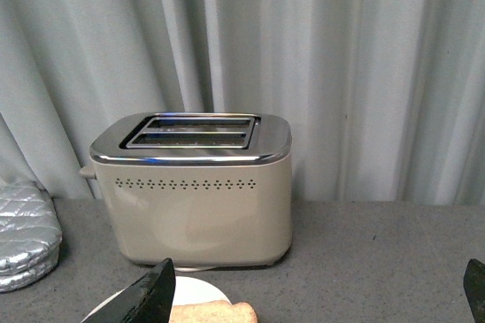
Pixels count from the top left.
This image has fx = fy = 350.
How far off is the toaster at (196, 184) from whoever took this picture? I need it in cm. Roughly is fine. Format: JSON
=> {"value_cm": 42}
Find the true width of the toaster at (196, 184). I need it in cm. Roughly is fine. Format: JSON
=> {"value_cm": 24}
